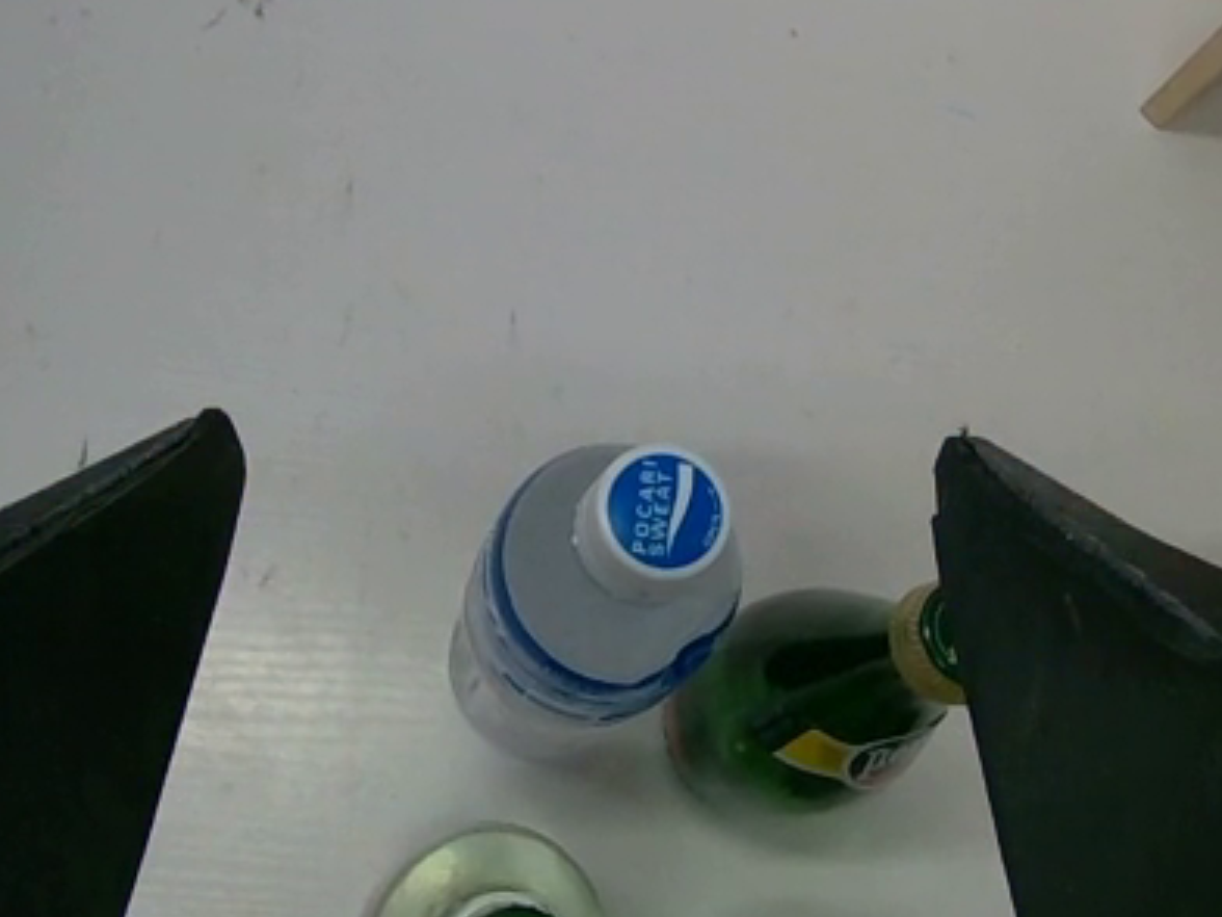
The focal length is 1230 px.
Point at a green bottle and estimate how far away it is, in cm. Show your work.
Pixel: (827, 684)
Opposite edges: (808, 590), (818, 808)
Apparent size = sqrt((818 - 808)^2 + (808 - 590)^2) = 218 px
True size: about 6.2 cm
Distance = focal length * true size / apparent size = 1230 * 6.2 / 218 = 35.0 cm
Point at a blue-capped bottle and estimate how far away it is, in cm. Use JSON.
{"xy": [606, 584], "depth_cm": 25.6}
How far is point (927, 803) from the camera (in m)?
0.443
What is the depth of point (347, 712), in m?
0.415
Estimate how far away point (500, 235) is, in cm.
50.4
